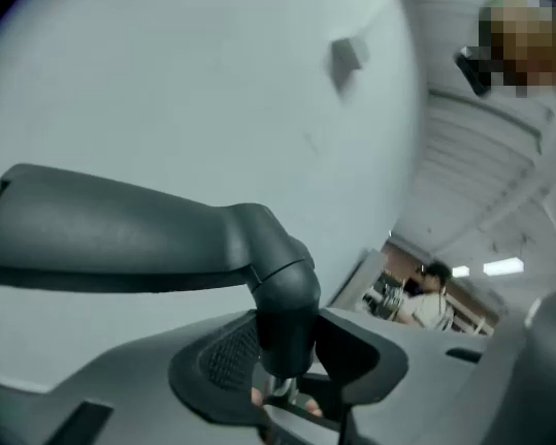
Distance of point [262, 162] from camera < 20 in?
Yep.
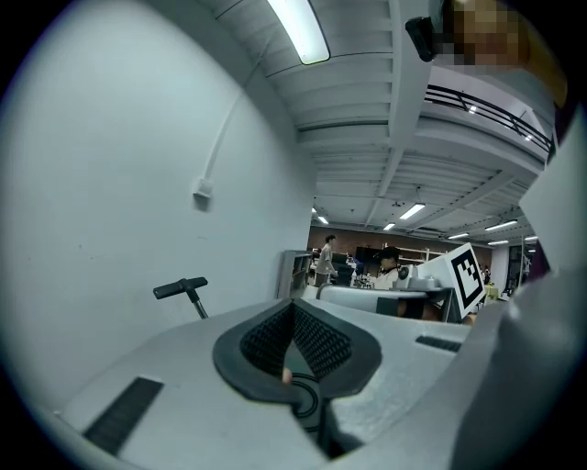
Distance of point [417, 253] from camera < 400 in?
Yep.
